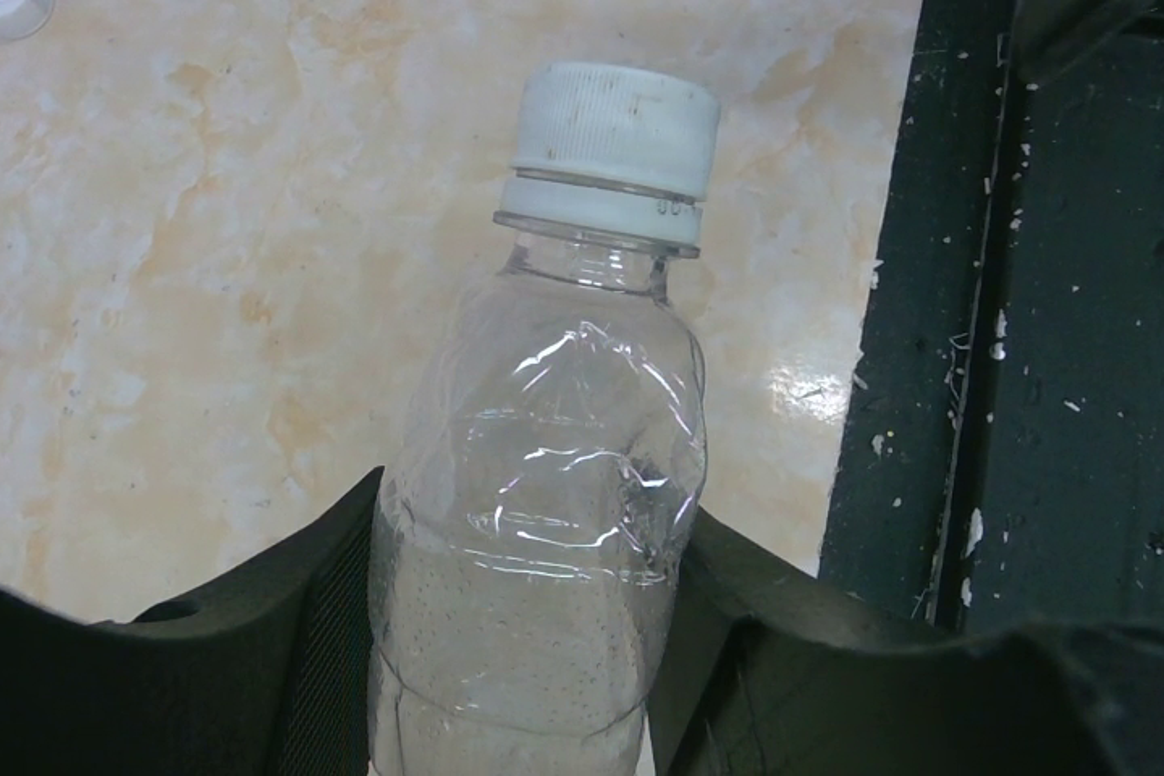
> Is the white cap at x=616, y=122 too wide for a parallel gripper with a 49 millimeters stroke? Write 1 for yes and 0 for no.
0
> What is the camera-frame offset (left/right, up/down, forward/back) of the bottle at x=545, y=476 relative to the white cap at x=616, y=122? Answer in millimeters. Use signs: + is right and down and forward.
(-9, 47, -1)
